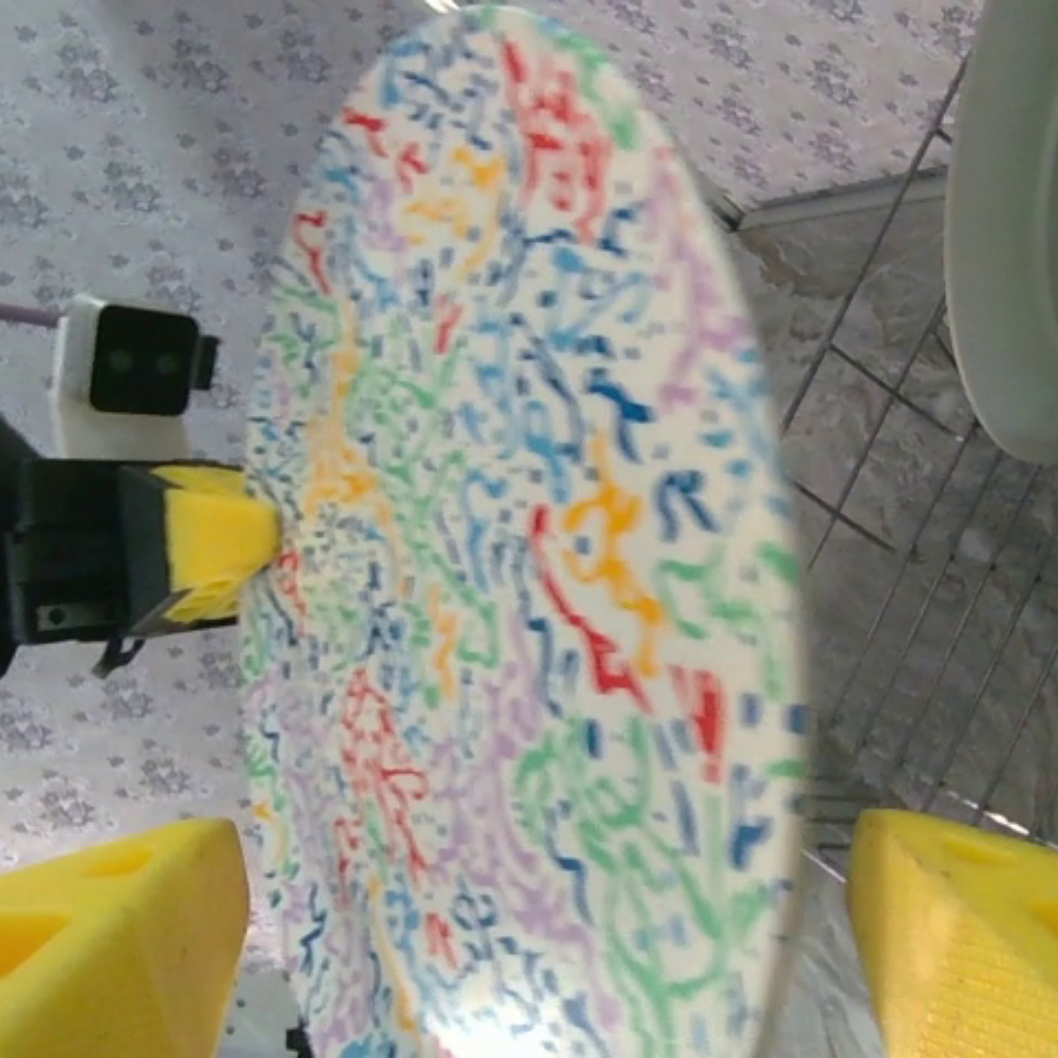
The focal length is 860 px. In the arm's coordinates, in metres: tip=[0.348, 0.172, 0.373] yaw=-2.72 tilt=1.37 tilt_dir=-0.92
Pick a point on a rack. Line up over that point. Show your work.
Rack: pixel (1028, 660)
Spot straight below the gripper: (682, 907)
Gap right in the image ≈ -0.033 m (measured in the arm's xy plane; from this camera angle, the point appears right of the landing spot)
Gap up in the image ≈ 0.224 m
Image right, in the arm's axes = (cos(yaw), sin(yaw)) = (cos(-2.72), sin(-2.72)) = (-0.912, -0.409)
Image up, in the arm's axes = (-sin(yaw), cos(yaw)) = (0.409, -0.912)
Move = gap right × image right + gap up × image up = -0.033 × (-0.912, -0.409) + 0.224 × (0.409, -0.912) = (0.122, -0.191) m
Goal = tip + move = (0.348, 0.172) + (0.122, -0.191) = (0.470, -0.019) m
Distance to move = √(0.122² + (-0.191)²) = 0.227 m
Lined up already (within 0.02 m)? 0.227 ≥ 0.02, so no
